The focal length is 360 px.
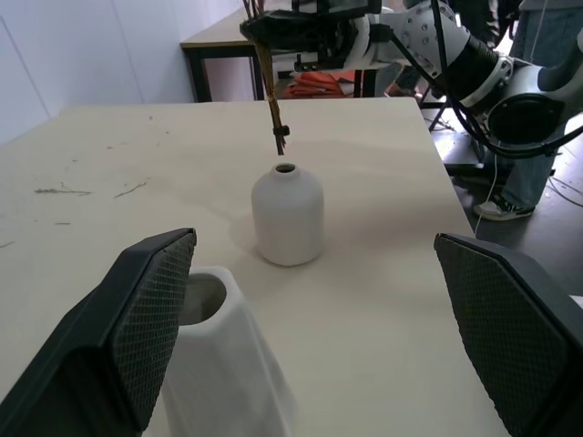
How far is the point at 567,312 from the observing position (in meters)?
0.06

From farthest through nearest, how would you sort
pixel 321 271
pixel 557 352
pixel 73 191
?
pixel 73 191, pixel 321 271, pixel 557 352

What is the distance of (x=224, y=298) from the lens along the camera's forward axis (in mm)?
172

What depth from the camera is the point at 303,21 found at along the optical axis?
0.32 m

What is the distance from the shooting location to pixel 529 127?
359mm

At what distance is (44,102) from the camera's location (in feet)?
2.41

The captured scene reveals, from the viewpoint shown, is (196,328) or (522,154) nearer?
(196,328)

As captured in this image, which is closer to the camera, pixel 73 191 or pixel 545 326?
pixel 545 326

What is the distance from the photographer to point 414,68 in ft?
1.26

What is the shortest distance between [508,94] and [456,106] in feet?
0.17

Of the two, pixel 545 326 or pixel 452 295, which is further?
pixel 452 295

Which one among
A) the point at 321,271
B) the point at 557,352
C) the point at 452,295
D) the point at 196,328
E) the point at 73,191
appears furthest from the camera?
the point at 73,191

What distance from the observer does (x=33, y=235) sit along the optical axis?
437mm

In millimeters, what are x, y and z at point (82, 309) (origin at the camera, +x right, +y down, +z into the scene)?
(-37, 16, 63)

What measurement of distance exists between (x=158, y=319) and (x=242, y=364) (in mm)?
106

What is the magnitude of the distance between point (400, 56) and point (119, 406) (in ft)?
1.33

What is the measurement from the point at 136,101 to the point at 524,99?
920 millimetres

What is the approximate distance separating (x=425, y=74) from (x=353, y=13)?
106 mm

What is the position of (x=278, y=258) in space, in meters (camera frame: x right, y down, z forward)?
(-0.012, 0.037, 0.351)

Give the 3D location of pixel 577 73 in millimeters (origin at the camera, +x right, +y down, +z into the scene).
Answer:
(259, -133, 322)

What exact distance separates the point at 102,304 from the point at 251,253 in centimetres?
32.1

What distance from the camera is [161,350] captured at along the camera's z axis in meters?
0.08

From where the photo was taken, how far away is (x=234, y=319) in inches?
6.30
